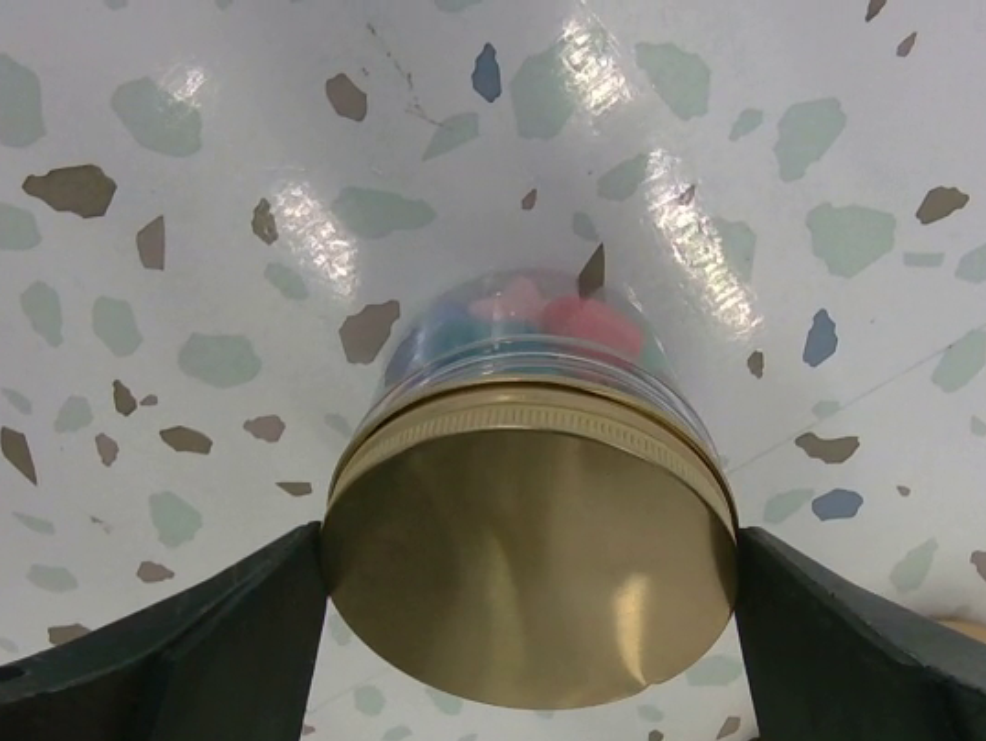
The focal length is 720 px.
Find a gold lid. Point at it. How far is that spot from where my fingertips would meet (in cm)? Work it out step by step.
Where the fingertips would meet: at (530, 538), depth ≈ 14.9 cm
Gold lid: at (528, 536), depth ≈ 13.1 cm
Forward = object depth − fingertip depth = 13.1 − 14.9 = -1.8 cm
Right of the fingertips ≈ 0.0 cm
Down from the fingertips ≈ -0.3 cm
Straight-line distance = √(forward² + right² + down²) = √((-1.8)² + 0.0² + (-0.3)²) = 1.8 cm
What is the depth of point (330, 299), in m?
0.183
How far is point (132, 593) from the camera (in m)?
0.226
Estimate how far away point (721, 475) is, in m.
0.137
